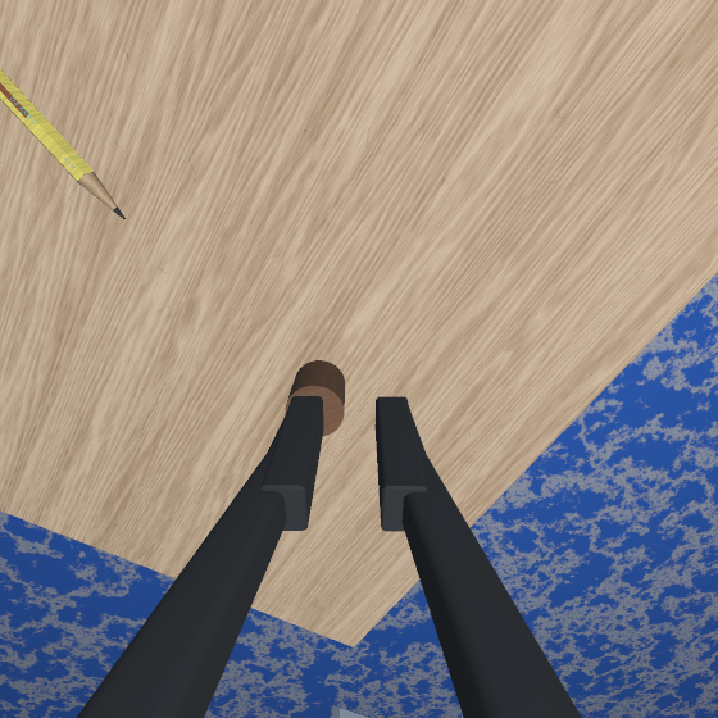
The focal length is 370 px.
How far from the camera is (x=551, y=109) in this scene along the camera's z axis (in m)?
0.173

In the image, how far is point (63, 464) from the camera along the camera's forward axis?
24.0 centimetres

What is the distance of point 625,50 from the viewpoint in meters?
0.165

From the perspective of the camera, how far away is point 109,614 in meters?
1.546

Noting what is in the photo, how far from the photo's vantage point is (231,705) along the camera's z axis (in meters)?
1.803

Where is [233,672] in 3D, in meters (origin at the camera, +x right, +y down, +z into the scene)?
(-0.579, 1.452, 1.706)

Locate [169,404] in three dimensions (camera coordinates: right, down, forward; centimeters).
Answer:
(-11.6, 2.8, 22.6)

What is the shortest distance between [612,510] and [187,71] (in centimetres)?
175.1

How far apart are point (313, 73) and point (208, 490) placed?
0.811ft

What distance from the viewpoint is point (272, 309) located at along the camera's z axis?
0.205 m

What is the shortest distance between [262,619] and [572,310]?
1.862 metres

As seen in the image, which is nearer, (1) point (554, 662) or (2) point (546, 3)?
(2) point (546, 3)

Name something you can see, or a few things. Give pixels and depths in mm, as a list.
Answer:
- cylinder (322,385): 187 mm

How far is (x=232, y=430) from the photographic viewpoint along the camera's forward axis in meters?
0.233

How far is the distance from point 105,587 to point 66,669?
0.608 metres

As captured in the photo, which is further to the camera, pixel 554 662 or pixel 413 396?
pixel 554 662

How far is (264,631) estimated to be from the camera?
5.265 ft
